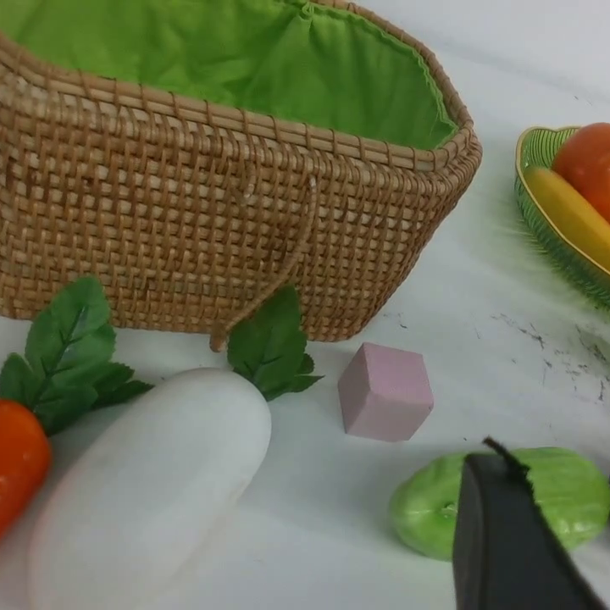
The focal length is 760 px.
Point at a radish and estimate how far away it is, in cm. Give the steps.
Location: (158, 479)
Edge pixels: (88, 449), (200, 546)
Size in the image = √((200 - 88)² + (546 - 449)²) = 148 px
Real size ≈ 5.5 cm
Depth = focal length × real size / size in the image = 760 × 5.5 / 148 = 28.2 cm
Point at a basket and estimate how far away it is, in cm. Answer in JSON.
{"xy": [128, 183], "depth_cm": 31.5}
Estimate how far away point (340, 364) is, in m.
0.425
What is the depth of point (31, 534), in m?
0.271
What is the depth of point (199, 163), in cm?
31.6
